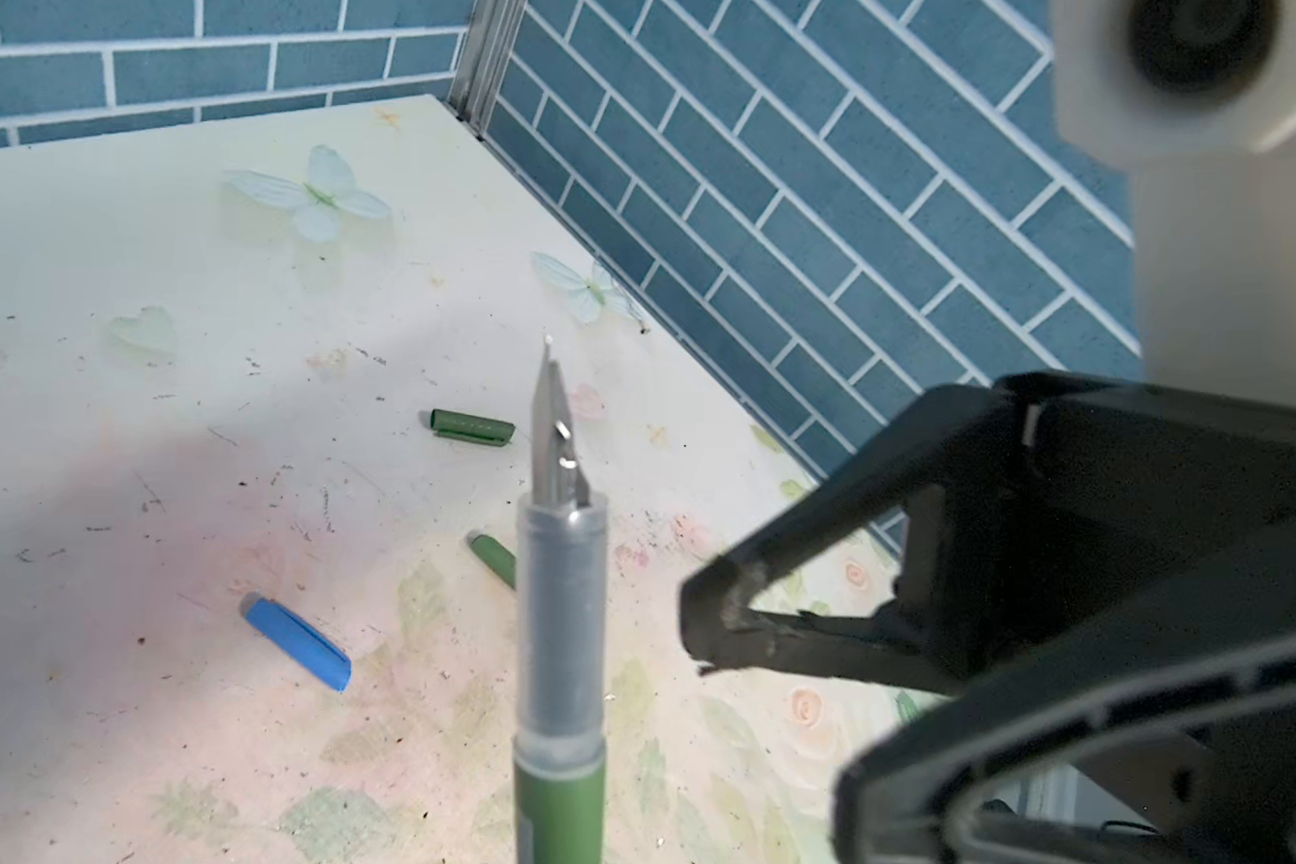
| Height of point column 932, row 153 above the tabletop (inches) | 8 |
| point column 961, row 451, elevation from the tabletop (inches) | 11 |
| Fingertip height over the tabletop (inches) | 9 |
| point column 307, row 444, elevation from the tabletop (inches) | 0 |
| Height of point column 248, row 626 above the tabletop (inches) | 0 |
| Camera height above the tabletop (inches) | 13 |
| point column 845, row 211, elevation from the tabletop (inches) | 6 |
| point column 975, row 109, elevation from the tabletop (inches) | 10 |
